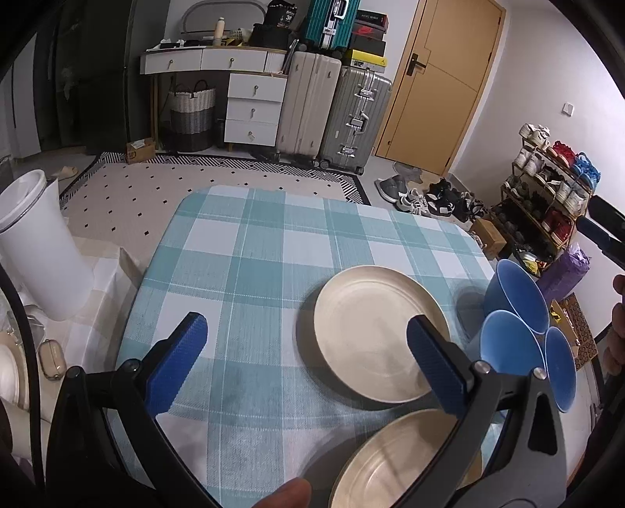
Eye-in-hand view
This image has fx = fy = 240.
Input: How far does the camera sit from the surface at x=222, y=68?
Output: Close to 51.2 inches.
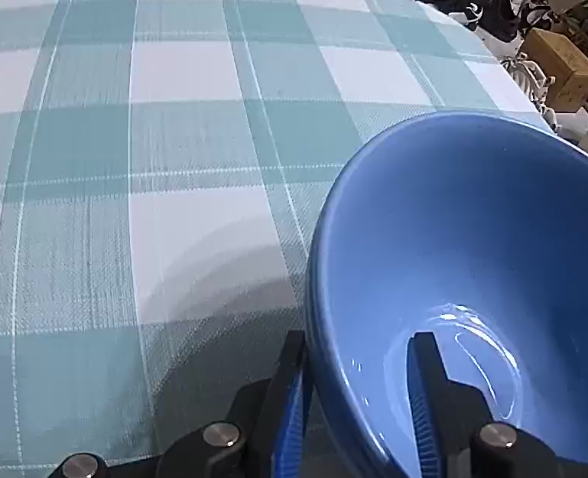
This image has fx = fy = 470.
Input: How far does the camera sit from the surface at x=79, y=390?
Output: Close to 7.7 inches.
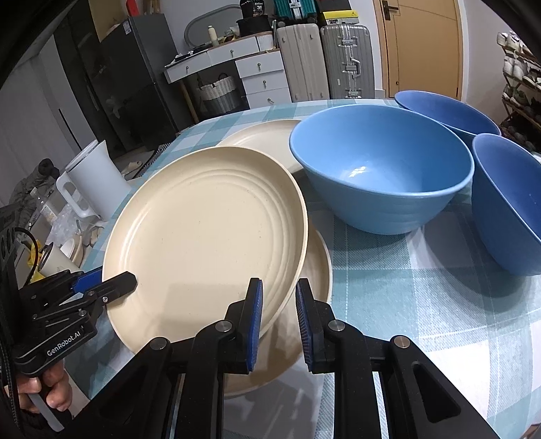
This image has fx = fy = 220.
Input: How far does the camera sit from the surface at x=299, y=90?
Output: Close to 60.1 inches.
